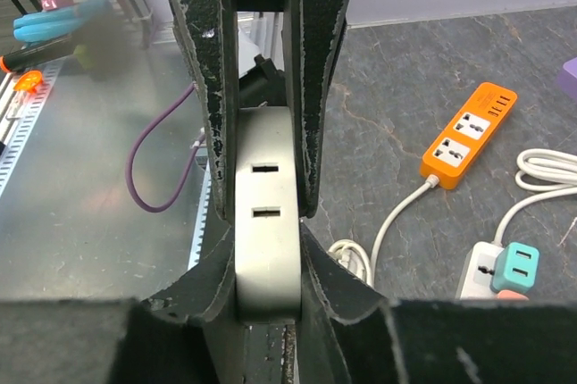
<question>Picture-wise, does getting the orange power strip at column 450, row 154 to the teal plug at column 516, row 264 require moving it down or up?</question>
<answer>Down</answer>
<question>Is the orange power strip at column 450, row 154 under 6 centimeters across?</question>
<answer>Yep</answer>
